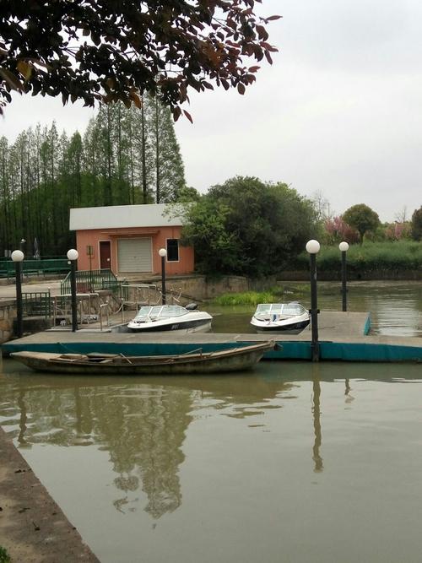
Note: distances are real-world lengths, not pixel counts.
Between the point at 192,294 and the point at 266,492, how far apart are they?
29727 mm

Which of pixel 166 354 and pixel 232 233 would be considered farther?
pixel 232 233

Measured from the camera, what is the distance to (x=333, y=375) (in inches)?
544

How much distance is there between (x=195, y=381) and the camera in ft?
44.3

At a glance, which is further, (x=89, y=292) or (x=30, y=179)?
(x=30, y=179)

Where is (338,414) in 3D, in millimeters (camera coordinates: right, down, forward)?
(2159, 2237, 10477)

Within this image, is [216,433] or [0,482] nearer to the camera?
[0,482]

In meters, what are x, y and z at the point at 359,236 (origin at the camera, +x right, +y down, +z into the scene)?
(14.96, -4.52, 62.69)

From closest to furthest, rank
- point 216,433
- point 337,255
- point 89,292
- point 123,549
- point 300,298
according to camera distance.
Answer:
point 123,549 → point 216,433 → point 89,292 → point 300,298 → point 337,255

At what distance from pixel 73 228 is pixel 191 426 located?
32837mm

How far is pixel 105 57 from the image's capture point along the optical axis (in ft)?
16.4

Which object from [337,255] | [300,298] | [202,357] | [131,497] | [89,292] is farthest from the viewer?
[337,255]

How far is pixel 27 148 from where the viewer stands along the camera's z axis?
52188 millimetres

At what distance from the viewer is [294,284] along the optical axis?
153ft

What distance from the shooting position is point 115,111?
50500 mm

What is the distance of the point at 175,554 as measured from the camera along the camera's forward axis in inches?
216

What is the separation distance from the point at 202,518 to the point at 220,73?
13.9 feet

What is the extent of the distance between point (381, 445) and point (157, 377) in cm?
651

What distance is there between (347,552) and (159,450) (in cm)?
368

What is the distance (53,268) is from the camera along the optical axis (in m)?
35.2

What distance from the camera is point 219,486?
7.12 meters

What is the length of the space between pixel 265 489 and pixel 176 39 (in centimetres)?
481

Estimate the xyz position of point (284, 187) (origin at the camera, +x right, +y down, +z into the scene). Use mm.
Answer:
(4909, -6228, 41250)
